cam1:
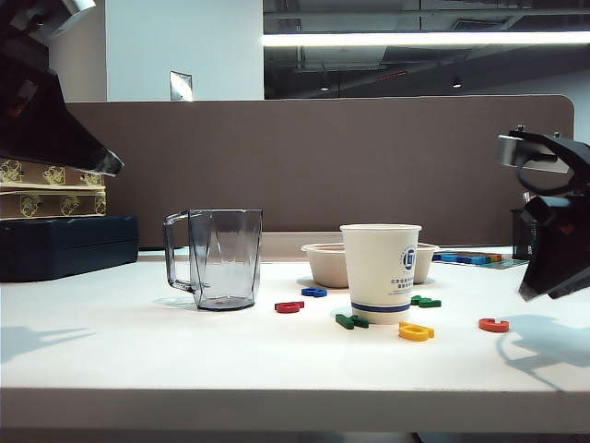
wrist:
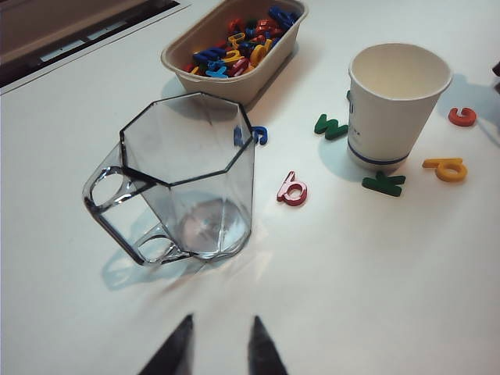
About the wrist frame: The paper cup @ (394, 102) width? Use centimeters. About 6.6 cm.
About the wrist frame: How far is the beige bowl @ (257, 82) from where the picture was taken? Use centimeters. About 36.3 cm.
